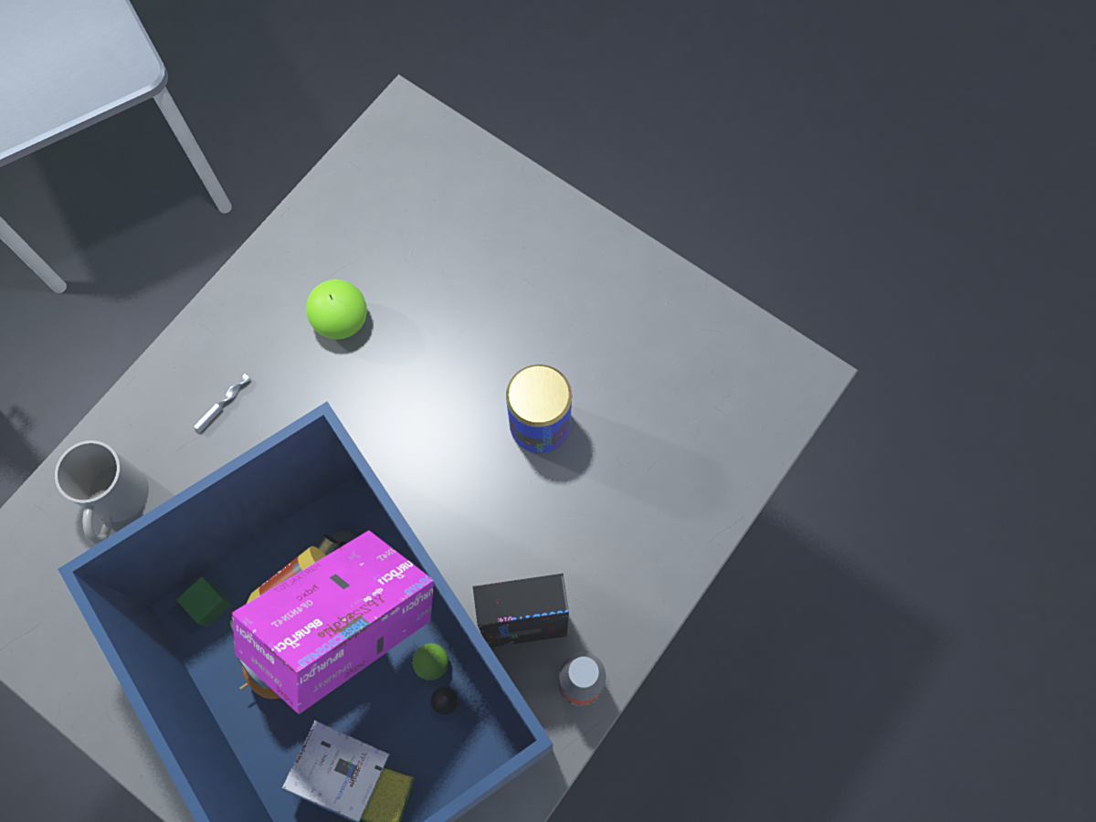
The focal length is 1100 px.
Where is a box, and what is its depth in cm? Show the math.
Pixel: (331, 619)
Endpoints: (253, 672), (409, 562)
Span in pixels = √((409 - 253)² + (672 - 562)²) = 191 px
Actual span ≈ 17.2 cm
Distance = focal length × actual span / span in pixels = 1100 × 17.2 / 191 = 99.1 cm
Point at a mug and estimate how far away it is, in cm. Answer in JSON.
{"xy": [94, 478], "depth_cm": 129.8}
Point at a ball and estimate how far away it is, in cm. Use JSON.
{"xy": [430, 661], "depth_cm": 119.2}
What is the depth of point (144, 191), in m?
2.372
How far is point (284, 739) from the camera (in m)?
1.205
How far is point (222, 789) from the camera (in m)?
1.072
